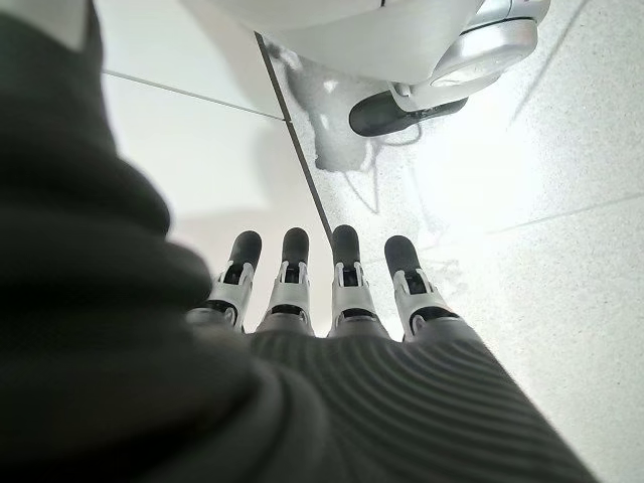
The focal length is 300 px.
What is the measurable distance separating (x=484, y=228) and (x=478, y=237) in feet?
0.059

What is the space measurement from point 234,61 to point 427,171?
13.81 inches

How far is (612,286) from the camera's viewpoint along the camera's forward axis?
18.46 inches

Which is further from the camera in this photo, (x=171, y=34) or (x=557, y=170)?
(x=557, y=170)

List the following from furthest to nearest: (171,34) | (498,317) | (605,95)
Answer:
(498,317), (605,95), (171,34)

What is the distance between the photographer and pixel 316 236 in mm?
488

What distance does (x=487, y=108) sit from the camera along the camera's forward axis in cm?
47.1

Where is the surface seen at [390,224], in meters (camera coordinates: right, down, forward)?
(0.175, -0.035, 0.557)

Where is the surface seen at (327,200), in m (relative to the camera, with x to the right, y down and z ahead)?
(0.060, -0.084, 0.582)

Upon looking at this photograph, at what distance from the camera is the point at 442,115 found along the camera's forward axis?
1.594 feet

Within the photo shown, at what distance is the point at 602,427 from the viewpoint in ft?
1.663

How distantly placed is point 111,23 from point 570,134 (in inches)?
23.28

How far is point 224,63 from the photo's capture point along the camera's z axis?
1.226 feet

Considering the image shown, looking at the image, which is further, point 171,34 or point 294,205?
point 294,205

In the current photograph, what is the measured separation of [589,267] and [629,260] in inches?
2.06

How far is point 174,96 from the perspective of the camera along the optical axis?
0.919ft

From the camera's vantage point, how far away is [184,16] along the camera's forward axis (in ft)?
1.070

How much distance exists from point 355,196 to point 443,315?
495mm

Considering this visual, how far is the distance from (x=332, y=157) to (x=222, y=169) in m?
0.296

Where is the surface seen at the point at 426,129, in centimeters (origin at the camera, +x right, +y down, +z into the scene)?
(21.7, -19.2, 50.5)

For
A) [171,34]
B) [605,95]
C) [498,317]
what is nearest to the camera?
[171,34]

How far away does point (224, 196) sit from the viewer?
1.006ft
